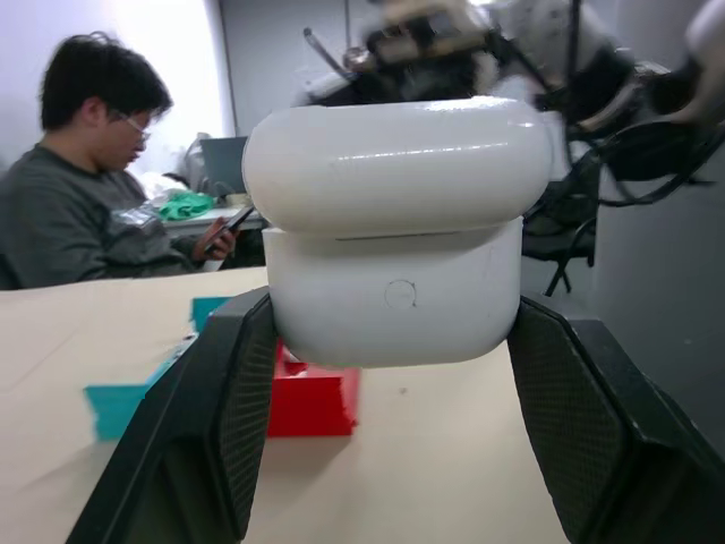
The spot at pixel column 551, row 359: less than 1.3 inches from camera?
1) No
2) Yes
1
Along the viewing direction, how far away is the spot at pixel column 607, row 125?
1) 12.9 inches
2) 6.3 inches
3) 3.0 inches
1
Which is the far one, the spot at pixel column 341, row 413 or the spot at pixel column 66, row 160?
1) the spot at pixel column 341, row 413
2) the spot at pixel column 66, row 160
2
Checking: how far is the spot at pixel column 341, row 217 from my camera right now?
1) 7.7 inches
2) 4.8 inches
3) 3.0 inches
3
